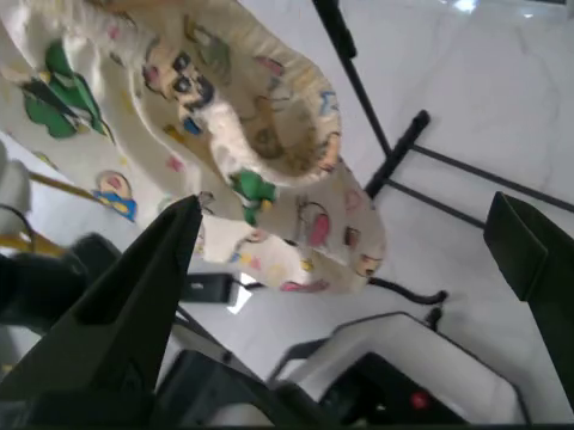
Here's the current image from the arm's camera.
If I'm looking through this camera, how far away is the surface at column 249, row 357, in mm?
1179 millimetres.
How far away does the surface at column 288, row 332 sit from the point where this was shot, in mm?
1148 millimetres.
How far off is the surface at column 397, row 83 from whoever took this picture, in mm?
1361 millimetres.
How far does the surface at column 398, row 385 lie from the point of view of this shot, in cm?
73.1 centimetres.
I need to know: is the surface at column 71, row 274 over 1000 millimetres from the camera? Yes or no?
No.
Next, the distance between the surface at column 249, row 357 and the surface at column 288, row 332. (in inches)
5.8 inches.
